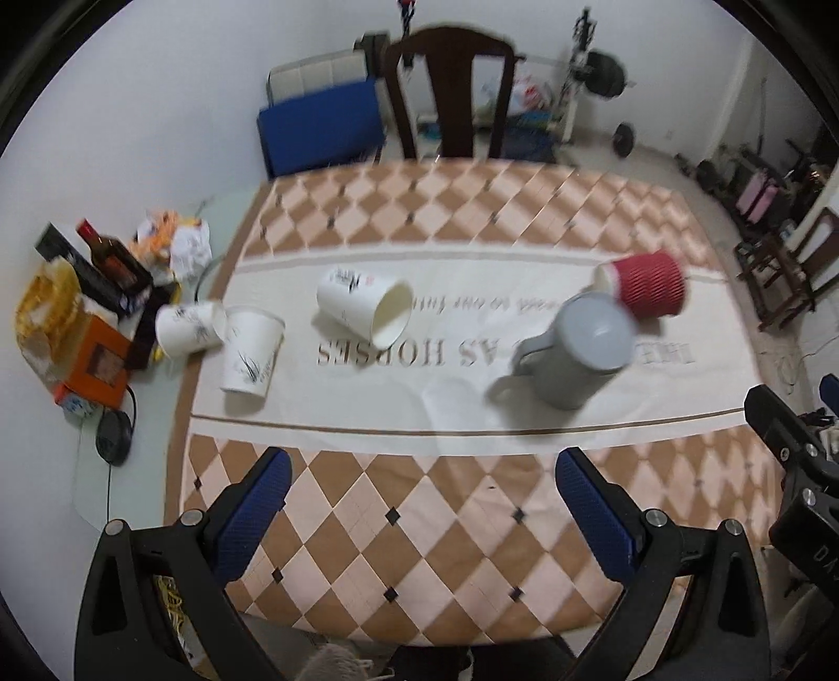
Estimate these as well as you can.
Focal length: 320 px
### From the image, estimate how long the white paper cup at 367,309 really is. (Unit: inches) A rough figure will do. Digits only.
4

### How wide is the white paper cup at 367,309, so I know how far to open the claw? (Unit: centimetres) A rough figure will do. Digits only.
6

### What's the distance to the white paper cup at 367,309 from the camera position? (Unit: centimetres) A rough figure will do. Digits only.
30

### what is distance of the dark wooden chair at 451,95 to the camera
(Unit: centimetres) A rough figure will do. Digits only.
73

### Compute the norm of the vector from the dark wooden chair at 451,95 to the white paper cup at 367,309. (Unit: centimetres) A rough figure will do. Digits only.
87

